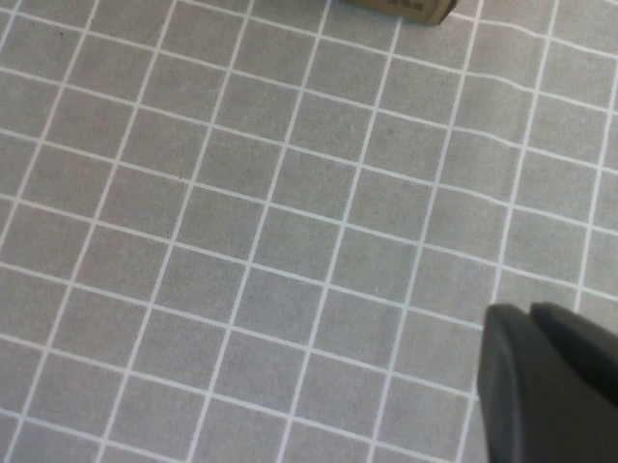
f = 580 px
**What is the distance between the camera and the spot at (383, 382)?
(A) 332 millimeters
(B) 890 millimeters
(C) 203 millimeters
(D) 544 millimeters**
(A) 332 millimeters

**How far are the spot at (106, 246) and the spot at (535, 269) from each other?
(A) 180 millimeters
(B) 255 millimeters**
(B) 255 millimeters

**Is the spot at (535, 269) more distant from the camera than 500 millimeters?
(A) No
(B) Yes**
(A) No

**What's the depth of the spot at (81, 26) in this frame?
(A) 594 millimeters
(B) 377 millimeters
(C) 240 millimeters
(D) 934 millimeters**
(B) 377 millimeters

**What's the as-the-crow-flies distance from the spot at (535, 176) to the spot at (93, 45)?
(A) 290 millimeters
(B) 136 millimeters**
(A) 290 millimeters

